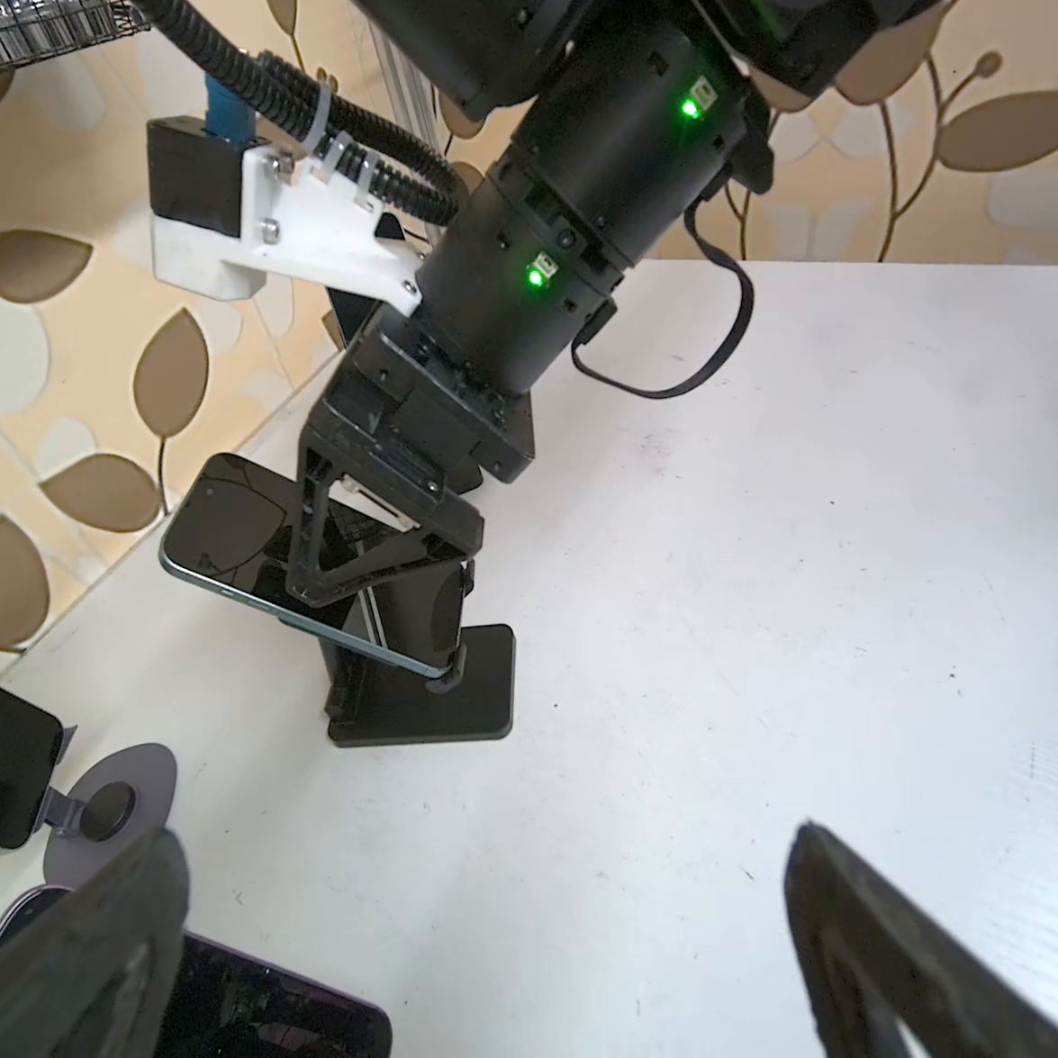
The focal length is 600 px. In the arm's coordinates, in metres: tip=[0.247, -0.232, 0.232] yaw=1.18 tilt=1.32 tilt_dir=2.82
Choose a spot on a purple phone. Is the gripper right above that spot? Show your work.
Purple phone: at (282, 1005)
Spot straight below the gripper: below the image
Offset right in the image ≈ -0.113 m
Offset up in the image ≈ 0.016 m
Image right, in the arm's axes = (cos(yaw), sin(yaw)) = (cos(1.18), sin(1.18)) = (0.381, 0.925)
Image up, in the arm's axes = (-sin(yaw), cos(yaw)) = (-0.925, 0.381)
Move = offset right × image right + offset up × image up = -0.113 × (0.381, 0.925) + 0.016 × (-0.925, 0.381) = (-0.058, -0.098) m
New position = tip + move = (0.247, -0.232) + (-0.058, -0.098) = (0.189, -0.330) m
Length of the move = √((-0.058)² + (-0.098)²) = 0.114 m
Lined up (within 0.02 m)? 0.114 ≥ 0.02, so no
